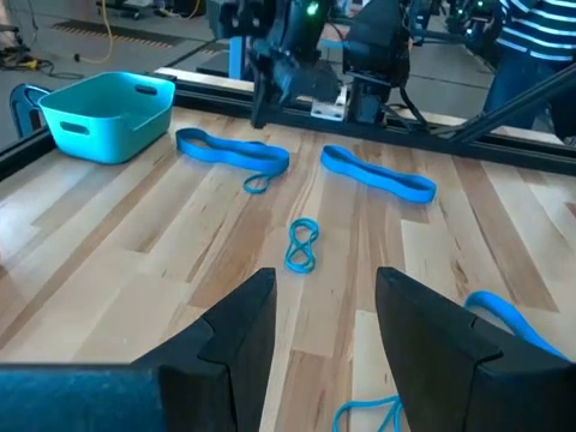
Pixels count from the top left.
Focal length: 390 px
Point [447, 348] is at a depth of 0.067 metres.
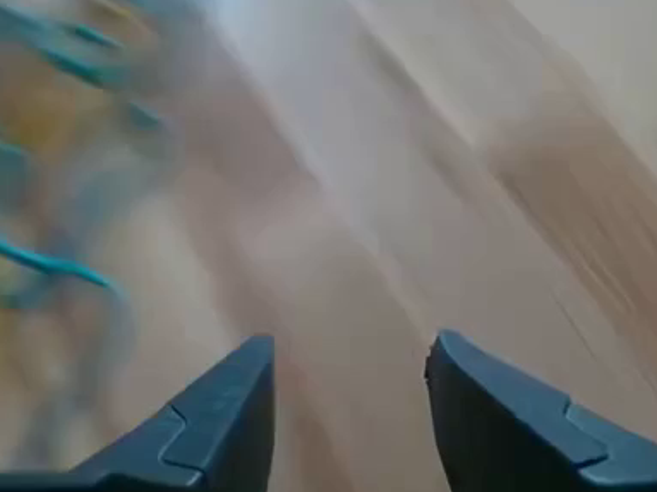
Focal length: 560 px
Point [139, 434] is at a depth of 0.063 metres.
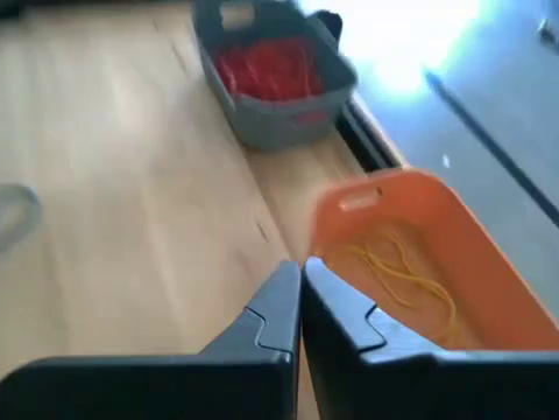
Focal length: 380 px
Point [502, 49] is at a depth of 2.231 metres.
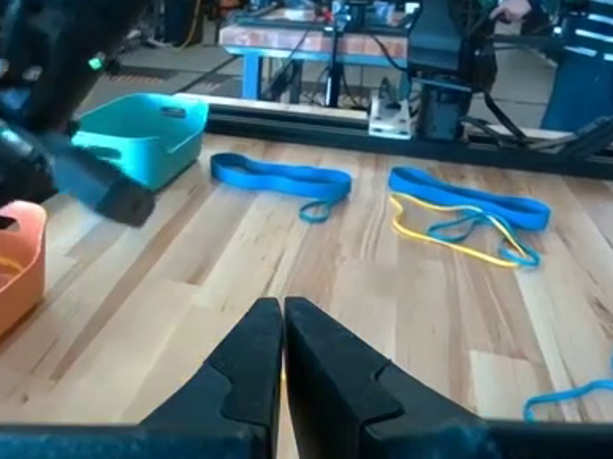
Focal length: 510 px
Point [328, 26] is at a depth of 1.651 metres.
